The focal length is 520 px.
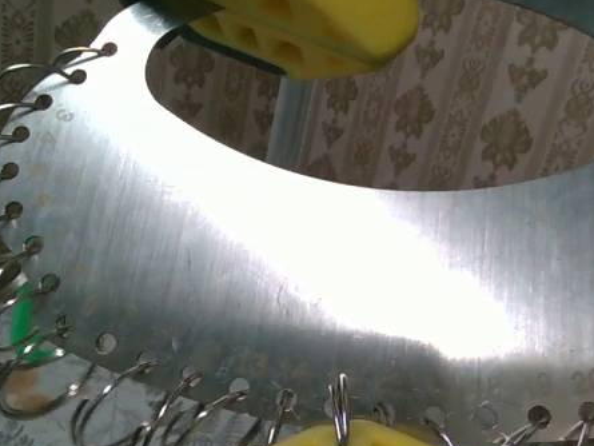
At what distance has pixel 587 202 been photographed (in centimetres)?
10.3

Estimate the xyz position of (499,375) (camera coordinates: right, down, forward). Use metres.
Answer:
(0.040, 0.030, 0.098)

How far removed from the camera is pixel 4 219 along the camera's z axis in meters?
0.118

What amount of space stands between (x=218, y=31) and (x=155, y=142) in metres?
0.037

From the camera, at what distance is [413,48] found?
2.316 feet

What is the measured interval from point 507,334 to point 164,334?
0.230ft

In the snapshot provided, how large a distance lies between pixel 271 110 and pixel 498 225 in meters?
0.773

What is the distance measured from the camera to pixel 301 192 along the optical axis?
0.113 m

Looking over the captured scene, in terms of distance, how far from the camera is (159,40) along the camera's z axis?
129 millimetres

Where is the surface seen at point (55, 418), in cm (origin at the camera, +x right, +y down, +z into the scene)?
(-20.7, 16.8, 45.2)

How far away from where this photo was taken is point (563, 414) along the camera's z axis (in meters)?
0.093

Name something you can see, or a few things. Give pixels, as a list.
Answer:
- keyring (339, 399)

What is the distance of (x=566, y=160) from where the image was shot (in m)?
0.554

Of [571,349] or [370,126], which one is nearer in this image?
[571,349]

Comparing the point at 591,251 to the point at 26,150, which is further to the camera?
the point at 26,150

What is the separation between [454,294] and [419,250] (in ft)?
0.038

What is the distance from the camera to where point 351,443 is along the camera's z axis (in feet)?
0.255

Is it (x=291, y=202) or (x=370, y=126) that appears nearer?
(x=291, y=202)
